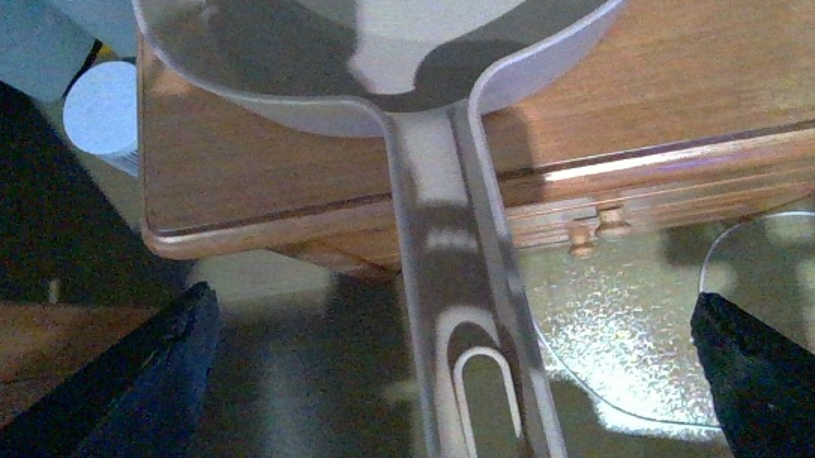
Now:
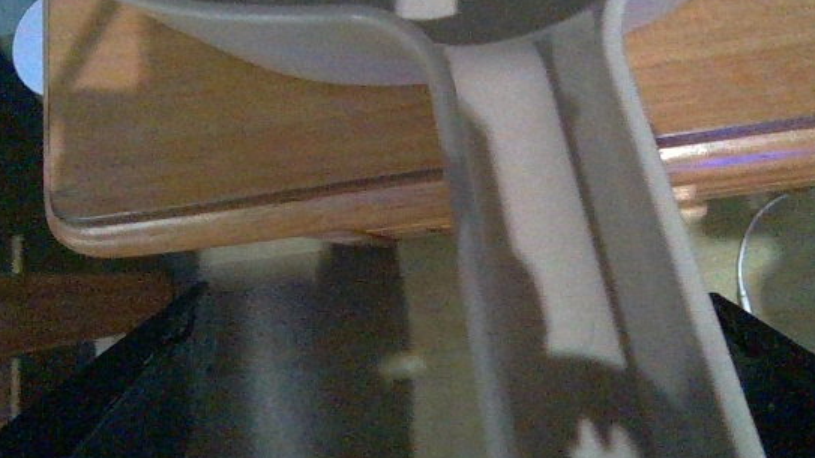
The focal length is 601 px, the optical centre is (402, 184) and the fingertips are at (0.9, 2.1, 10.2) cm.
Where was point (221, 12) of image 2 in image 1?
[263, 98]
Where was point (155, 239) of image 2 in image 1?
[216, 243]
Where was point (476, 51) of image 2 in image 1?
[412, 117]
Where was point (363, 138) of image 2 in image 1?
[354, 172]
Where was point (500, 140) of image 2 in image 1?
[424, 175]
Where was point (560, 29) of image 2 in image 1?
[459, 104]
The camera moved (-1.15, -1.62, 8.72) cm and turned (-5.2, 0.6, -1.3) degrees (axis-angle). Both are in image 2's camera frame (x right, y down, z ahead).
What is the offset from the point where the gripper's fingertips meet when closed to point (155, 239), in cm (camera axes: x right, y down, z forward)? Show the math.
Match in image 1: (216, 243)
Lens distortion: small
Corrected for the turn = (216, 243) rotated by (5.2, -0.6, 1.3) degrees = (209, 184)
Parallax in y = 184 - 239 = -55 px
Pixels from centre = 184 - 184 = 0 px
Depth = (focal length * move down - pixels from centre * move ahead) / parallax = (601 * (-1.62) - 0 * 8.72) / (-55) = (-973.62 - 0) / (-55) = -973.62 / (-55) = 17.7 cm
Right of the camera = (x - centre x) * depth / focal length = (155 - 402) * 17.7 / 601 = -7.3 cm
Down from the camera = (y - centre y) * depth / focal length = (239 - 184) * 17.7 / 601 = 1.6 cm
From the fingertips = (right, down, depth) - fingertips = (-7.3, 1.6, 17.7) - (0.9, 2.1, 10.2) = (-8.2, -0.5, 7.5) cm
Between the fingers? no
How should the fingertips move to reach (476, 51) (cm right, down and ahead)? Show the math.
Match in image 1: (412, 117)
Lens distortion: small
Corrected for the turn = (412, 117) rotated by (5.2, -0.6, 1.3) degrees = (408, 61)
Parallax in x = 408 - 476 = -68 px
Pixels from centre = 408 - 402 = 6 px
Depth = (focal length * move right - pixels from centre * move ahead) / parallax = (601 * (-1.15) - 6 * 8.72) / (-68) = (-691.15 - 52.32) / (-68) = -743.47 / (-68) = 10.9 cm
Right of the camera = (x - centre x) * depth / focal length = (476 - 402) * 10.9 / 601 = 1.3 cm
Down from the camera = (y - centre y) * depth / focal length = (51 - 184) * 10.9 / 601 = -2.4 cm
From the fingertips = (right, down, depth) - fingertips = (1.3, -2.4, 10.9) - (0.9, 2.1, 10.2) = (0.4, -4.5, 0.7) cm
Between the fingers? no
